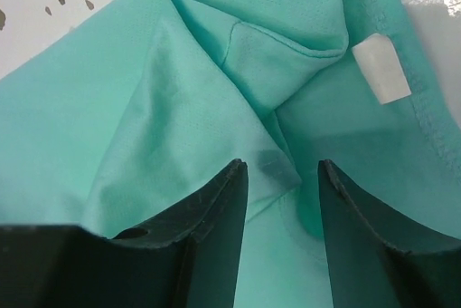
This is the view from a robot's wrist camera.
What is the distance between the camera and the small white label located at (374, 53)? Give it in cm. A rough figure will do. 14 cm.
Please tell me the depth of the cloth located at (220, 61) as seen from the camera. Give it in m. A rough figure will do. Depth: 0.15 m.
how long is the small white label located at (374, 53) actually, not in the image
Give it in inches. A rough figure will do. 1 in or so.
